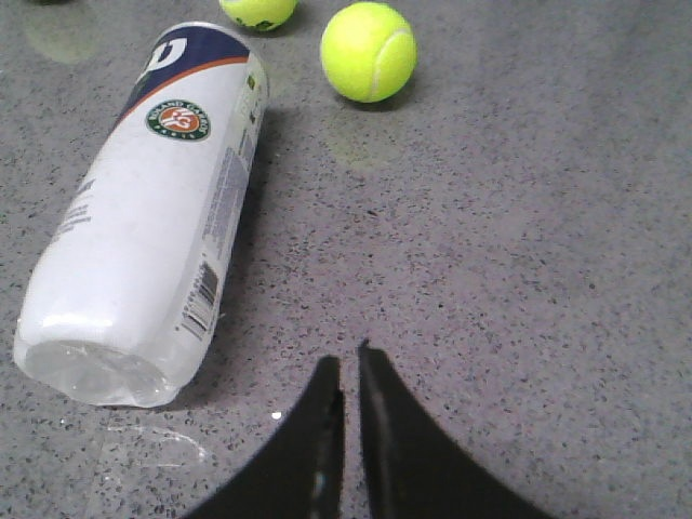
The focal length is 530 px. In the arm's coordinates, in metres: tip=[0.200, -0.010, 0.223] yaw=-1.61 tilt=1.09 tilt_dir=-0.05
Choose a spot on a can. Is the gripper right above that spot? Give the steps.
Can: pixel (151, 226)
Going straight down, the gripper lands: below the image
Offset right in the image ≈ -0.080 m
Offset up in the image ≈ 0.097 m
Image right, in the arm's axes = (cos(yaw), sin(yaw)) = (cos(-1.61), sin(-1.61)) = (-0.039, -0.999)
Image up, in the arm's axes = (-sin(yaw), cos(yaw)) = (0.999, -0.039)
Move = offset right × image right + offset up × image up = -0.080 × (-0.039, -0.999) + 0.097 × (0.999, -0.039) = (0.100, 0.076) m
New position = tip + move = (0.200, -0.010) + (0.100, 0.076) = (0.300, 0.066) m
Distance to move = √(0.100² + 0.076²) = 0.126 m
Lined up (within 0.02 m)? 0.126 ≥ 0.02, so no
